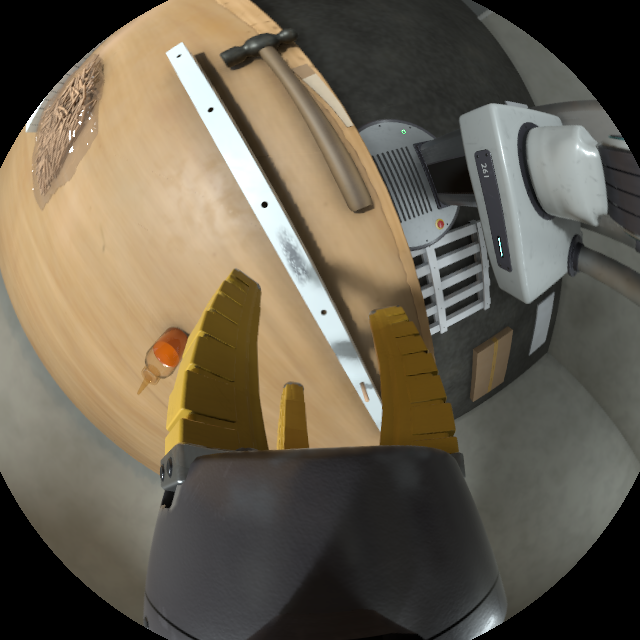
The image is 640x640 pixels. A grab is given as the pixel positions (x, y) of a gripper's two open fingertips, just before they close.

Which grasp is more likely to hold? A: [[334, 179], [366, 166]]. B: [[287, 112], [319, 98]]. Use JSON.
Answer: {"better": "B", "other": "off_balance"}

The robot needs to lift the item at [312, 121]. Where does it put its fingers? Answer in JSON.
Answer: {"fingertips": [[288, 116], [323, 100]]}

